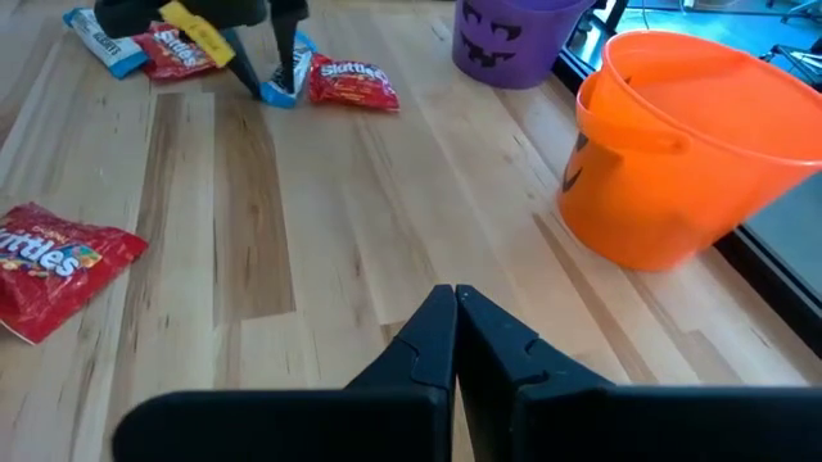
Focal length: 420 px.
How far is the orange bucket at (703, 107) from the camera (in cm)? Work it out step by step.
Actual size ≈ 16.1 cm
Edge pixels: (674, 265), (715, 44)
Apparent size = √((715 − 674)² + (265 − 44)²) = 225 px
Depth = focal length × actual size ÷ apparent size = 420 × 16.1 ÷ 225 = 30.1 cm
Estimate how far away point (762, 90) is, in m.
0.286
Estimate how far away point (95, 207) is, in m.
0.261
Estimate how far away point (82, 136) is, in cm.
30.0
